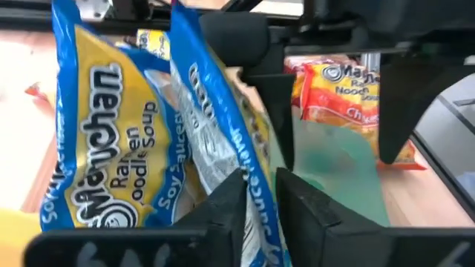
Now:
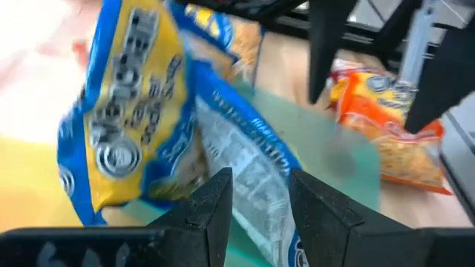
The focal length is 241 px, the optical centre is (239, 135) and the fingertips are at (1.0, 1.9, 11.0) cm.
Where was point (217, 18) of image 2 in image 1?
[168, 35]
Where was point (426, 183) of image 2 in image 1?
[399, 162]
